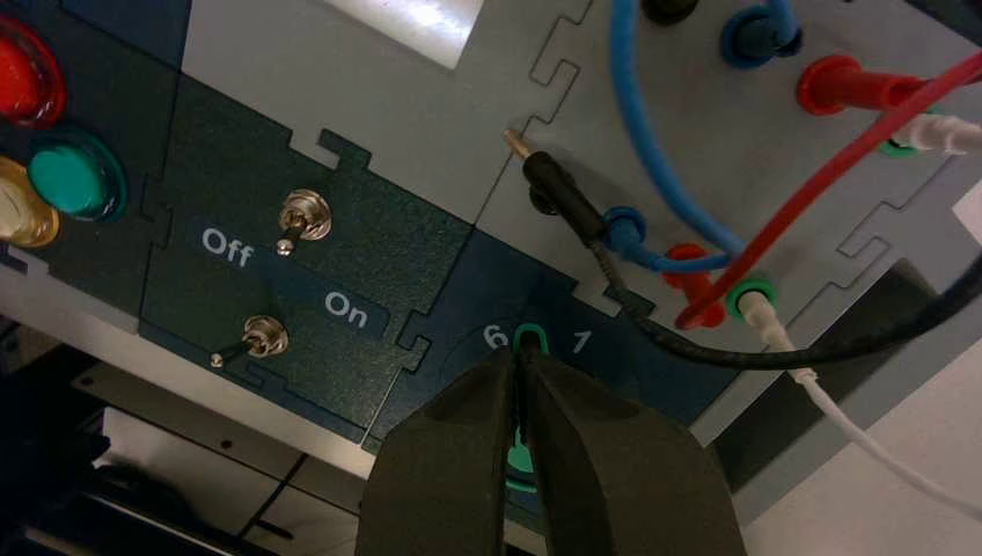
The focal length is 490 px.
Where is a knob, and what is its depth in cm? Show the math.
Pixel: (305, 214)
Edges: (279, 221), (331, 225)
Apparent size = √((331 − 279)² + (225 − 221)²) = 52 px
Actual size ≈ 1.6 cm
Distance from the camera = focal length × actual size / apparent size = 490 × 1.6 / 52 = 15.1 cm
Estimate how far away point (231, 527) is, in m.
0.50
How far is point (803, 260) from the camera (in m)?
0.14
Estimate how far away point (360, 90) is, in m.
0.14
